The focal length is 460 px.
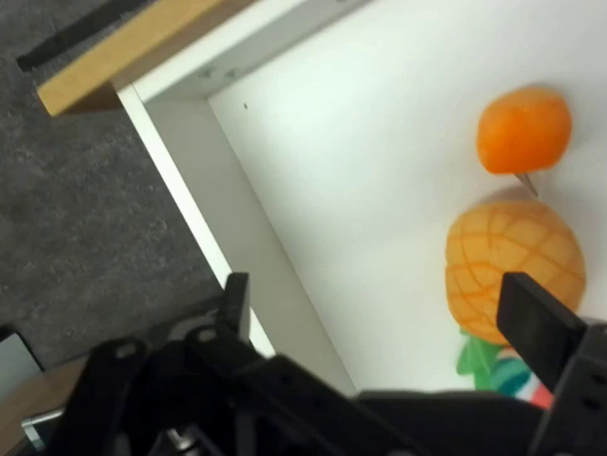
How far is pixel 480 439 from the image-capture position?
8.6 centimetres

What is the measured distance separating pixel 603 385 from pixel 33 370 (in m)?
1.790

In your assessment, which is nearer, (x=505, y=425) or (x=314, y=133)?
(x=505, y=425)

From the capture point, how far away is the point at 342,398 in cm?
8.7

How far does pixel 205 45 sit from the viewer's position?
0.878ft

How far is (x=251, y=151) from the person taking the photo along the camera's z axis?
1.226ft

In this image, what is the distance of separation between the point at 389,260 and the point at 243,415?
288 millimetres

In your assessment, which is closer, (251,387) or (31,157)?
(251,387)

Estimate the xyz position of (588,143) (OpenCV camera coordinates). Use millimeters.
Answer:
(186, -55, 312)

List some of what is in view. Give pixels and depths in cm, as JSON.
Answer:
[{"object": "toy pineapple", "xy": [499, 247], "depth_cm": 28.9}, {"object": "pulled-out white drawer", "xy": [180, 183], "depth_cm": 29.6}, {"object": "small orange toy fruit", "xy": [524, 130], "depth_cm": 28.0}]

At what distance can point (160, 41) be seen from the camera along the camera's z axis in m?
0.244

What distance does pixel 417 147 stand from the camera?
0.340 m

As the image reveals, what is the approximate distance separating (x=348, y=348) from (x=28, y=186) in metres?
1.294

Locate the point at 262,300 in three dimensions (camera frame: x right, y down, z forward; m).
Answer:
(-0.029, 0.051, 0.327)

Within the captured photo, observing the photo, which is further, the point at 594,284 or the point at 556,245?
the point at 594,284

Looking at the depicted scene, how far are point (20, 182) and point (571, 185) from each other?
4.768 ft

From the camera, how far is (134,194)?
4.172ft

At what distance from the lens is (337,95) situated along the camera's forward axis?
1.126 feet
